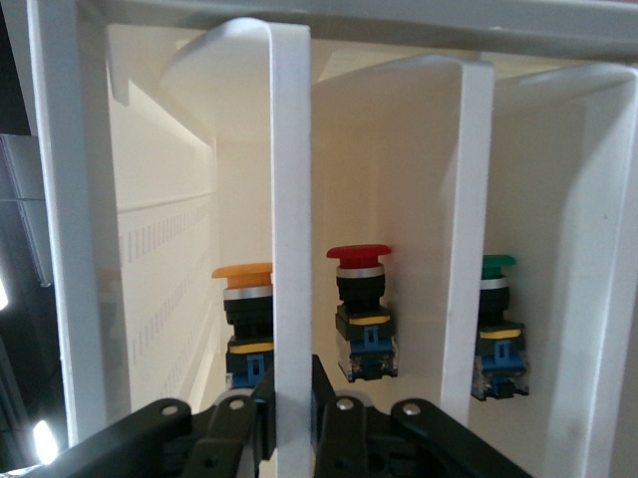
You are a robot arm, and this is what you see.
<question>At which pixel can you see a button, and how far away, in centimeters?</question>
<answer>(x=246, y=324), 21.4 cm</answer>
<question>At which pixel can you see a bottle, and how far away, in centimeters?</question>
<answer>I can't answer that: there isn't a bottle in the photo.</answer>
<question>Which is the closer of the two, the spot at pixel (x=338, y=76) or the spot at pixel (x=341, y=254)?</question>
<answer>The spot at pixel (x=338, y=76).</answer>
